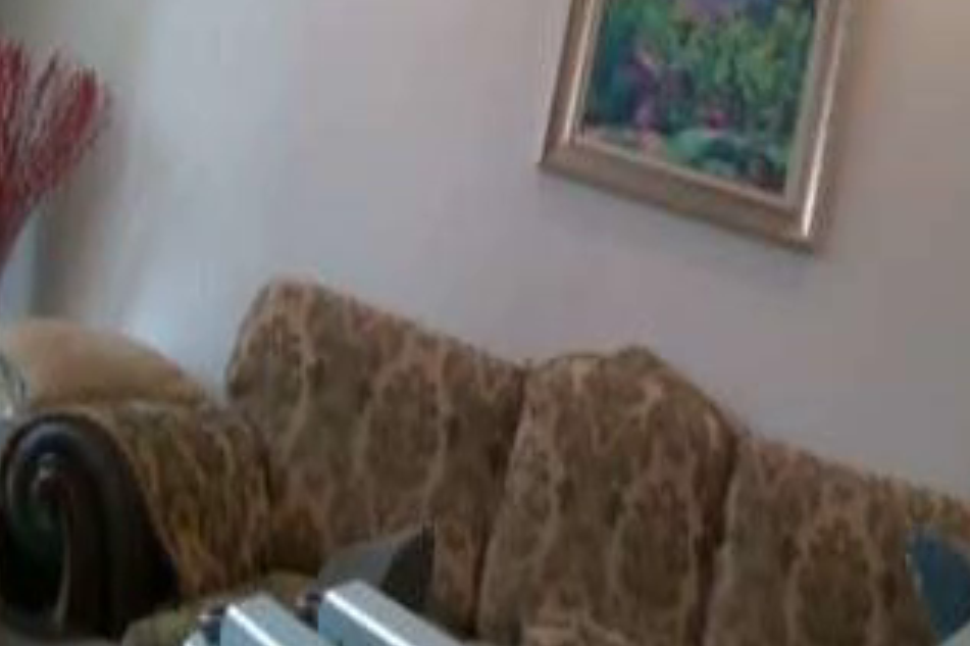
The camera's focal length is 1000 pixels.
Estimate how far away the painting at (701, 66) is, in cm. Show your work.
Real size: about 77.8 cm
Endpoints: (567, 40), (834, 93)
Apparent size = sqrt((834 - 567)^2 + (93 - 40)^2) = 272 px
Depth = focal length * real size / apparent size = 1000 * 77.8 / 272 = 286.0 cm
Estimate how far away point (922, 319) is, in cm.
279.3
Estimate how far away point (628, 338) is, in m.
2.826
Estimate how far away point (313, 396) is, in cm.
251.3
